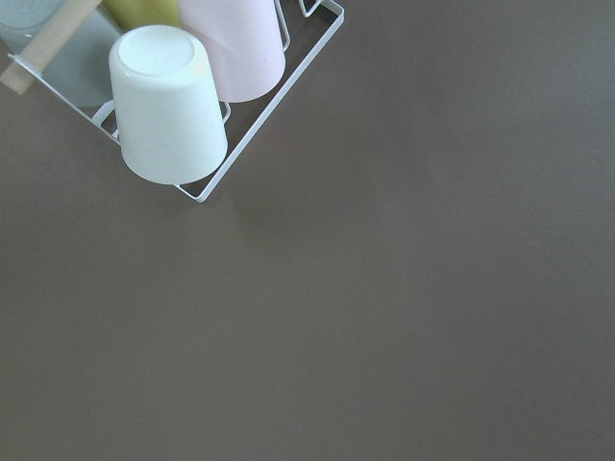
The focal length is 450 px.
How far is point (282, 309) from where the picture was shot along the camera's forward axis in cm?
40.0

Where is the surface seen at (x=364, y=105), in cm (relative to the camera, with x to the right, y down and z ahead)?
(5.4, -12.2, 42.5)

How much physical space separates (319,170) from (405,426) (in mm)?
238

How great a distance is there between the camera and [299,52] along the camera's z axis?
436 mm

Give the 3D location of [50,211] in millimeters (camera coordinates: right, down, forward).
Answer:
(-247, -21, 428)

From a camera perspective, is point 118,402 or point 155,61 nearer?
point 155,61

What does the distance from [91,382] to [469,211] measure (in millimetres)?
373

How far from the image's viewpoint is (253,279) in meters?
0.41

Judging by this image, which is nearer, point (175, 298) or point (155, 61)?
point (155, 61)

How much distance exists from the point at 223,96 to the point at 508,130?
0.26 meters

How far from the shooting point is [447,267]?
39.7 centimetres

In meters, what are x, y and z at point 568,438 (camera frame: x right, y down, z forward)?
(0.216, 0.171, 0.369)

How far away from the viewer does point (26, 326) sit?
0.41m

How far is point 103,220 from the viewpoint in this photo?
423 millimetres

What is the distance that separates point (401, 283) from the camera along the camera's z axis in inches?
15.64

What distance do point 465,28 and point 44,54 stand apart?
1.188ft

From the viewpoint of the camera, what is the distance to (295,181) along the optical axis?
417 mm

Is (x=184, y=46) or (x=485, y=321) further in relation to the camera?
(x=485, y=321)

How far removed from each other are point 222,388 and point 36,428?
0.17 metres

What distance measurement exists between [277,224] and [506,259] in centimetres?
20.7

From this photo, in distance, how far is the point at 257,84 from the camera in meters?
0.33
